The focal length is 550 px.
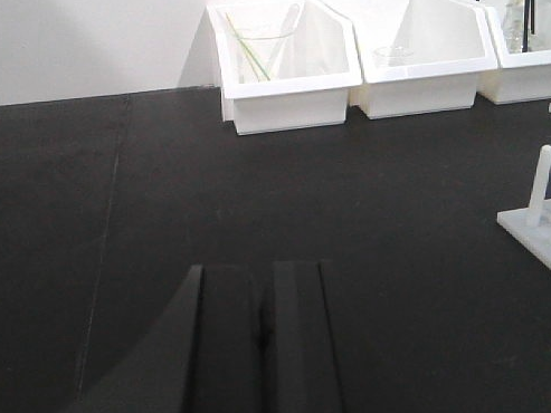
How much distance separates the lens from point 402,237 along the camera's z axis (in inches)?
17.64

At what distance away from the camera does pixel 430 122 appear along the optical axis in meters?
0.65

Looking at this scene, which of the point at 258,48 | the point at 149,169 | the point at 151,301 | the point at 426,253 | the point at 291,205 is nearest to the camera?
the point at 151,301

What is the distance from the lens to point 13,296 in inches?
15.93

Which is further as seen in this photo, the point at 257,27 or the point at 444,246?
the point at 257,27

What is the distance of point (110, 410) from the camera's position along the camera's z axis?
71mm

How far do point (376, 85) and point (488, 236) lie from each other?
0.809 ft

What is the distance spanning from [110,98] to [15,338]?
482mm

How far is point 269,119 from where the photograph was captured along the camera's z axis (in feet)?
2.07

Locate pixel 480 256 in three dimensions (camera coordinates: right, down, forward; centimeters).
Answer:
(15.3, 3.7, 42.3)

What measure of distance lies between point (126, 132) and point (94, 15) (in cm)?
19.9

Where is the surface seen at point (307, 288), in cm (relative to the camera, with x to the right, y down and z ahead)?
(0.6, 1.5, 10.2)

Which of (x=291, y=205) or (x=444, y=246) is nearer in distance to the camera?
(x=444, y=246)

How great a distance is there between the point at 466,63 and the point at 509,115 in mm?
83

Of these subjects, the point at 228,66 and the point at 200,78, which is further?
the point at 200,78

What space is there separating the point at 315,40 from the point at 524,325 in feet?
1.57

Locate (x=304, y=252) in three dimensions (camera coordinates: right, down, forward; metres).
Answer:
(0.023, 0.036, 0.436)

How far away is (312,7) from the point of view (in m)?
0.74

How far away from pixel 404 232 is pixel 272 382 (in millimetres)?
384

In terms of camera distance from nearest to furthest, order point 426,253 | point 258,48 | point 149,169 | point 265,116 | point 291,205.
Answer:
point 426,253 → point 291,205 → point 149,169 → point 265,116 → point 258,48

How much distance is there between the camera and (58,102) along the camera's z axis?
775 mm

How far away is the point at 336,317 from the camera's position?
9.6 centimetres

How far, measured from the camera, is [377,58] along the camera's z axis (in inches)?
32.21
